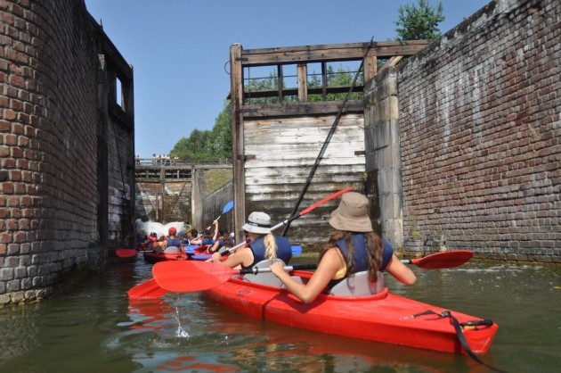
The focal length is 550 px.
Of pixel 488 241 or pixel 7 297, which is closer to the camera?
pixel 7 297

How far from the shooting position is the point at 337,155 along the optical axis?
643 inches

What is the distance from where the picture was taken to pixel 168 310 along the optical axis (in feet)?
22.7

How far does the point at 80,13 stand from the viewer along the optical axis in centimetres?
1148

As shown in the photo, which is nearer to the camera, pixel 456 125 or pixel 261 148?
pixel 456 125

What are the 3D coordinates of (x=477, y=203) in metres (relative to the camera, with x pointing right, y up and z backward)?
(4.17, -0.37, -11.55)

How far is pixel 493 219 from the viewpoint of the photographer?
1102 centimetres

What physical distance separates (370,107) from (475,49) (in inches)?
185

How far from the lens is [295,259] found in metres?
16.0

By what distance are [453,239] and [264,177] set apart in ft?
19.8

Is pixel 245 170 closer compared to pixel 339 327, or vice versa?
pixel 339 327

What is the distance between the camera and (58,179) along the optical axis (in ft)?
26.8

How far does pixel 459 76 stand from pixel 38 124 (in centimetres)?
878

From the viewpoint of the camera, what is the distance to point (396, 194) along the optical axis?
14.6m

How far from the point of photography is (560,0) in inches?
359

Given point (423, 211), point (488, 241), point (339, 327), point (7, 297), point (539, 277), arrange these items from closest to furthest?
point (339, 327) < point (7, 297) < point (539, 277) < point (488, 241) < point (423, 211)

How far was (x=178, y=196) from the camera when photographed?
4059 centimetres

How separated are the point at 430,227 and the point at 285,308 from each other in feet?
28.5

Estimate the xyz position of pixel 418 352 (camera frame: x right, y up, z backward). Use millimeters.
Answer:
(1060, -1280, -4207)

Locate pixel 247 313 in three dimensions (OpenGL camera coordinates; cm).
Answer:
(-38, -145, -624)

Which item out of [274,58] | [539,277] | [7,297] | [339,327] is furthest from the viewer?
[274,58]

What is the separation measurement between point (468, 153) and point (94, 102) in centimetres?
911

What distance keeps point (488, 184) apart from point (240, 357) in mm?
8303
